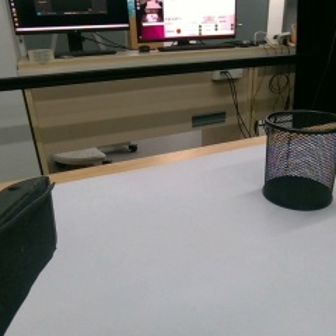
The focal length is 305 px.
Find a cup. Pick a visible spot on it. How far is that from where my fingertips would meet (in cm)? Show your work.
Where the fingertips would meet: pixel (194, 187), depth ≈ 11.4 cm
Cup: pixel (302, 160), depth ≈ 33.0 cm
Ahead = object depth - fingertip depth = 33.0 - 11.4 = 21.6 cm
Right of the fingertips ≈ 13.7 cm
Down from the fingertips ≈ -1.6 cm
Total distance = √(ahead² + right² + down²) = √(21.6² + 13.7² + (-1.6)²) = 25.6 cm
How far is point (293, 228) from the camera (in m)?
0.32
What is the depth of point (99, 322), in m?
0.22
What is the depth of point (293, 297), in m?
0.24
